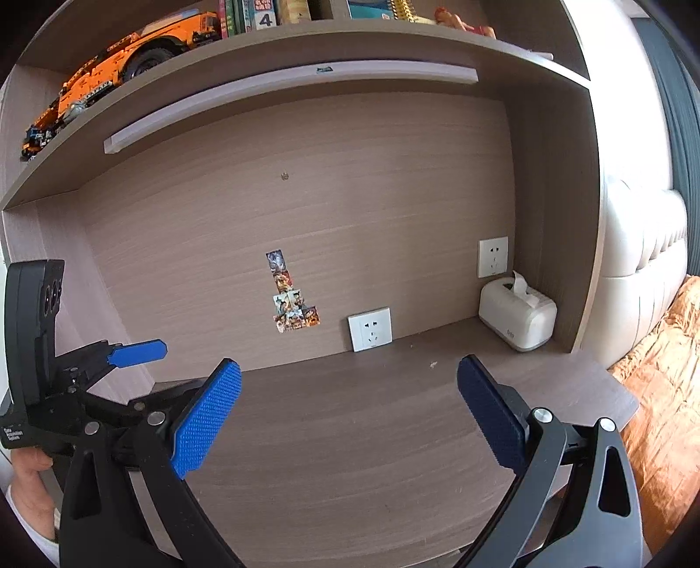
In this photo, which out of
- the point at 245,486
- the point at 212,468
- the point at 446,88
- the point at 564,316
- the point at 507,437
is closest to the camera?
the point at 507,437

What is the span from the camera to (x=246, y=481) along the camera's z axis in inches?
11.62

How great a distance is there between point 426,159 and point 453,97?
15.1cm

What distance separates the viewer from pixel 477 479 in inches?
9.88

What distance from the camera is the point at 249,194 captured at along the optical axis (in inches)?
16.14

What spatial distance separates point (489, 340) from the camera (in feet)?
1.646

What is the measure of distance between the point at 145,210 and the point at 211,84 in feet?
0.971

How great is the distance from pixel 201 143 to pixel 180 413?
0.449 m

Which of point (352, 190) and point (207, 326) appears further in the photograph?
point (207, 326)

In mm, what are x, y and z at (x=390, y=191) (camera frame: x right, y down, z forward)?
(72, -168, 448)

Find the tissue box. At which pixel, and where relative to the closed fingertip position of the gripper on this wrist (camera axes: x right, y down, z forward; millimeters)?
(519, 317), offset (319, 21, 302)

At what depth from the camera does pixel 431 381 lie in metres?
0.439

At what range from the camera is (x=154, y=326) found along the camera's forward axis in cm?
46.4

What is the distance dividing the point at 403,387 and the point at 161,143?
0.612 meters

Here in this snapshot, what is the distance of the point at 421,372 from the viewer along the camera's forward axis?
0.465 meters

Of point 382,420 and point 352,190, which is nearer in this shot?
point 382,420

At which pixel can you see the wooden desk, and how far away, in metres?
(350, 437), 0.360 metres

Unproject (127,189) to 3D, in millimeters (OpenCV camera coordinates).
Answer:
(-417, -183, 350)

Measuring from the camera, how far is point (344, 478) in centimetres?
29.6
